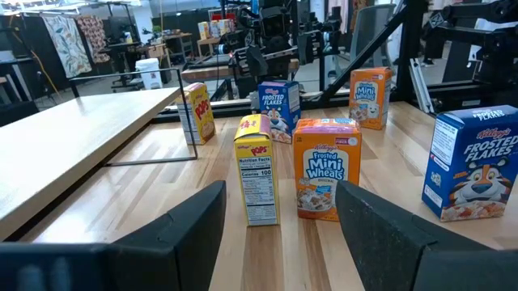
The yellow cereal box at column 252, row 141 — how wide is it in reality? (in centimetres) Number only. 4.2
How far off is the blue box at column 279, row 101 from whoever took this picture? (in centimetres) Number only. 51.9
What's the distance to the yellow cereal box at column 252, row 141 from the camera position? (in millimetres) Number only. 286
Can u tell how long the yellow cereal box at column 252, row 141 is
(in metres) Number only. 0.139
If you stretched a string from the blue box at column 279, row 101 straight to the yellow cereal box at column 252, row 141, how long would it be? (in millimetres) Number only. 252
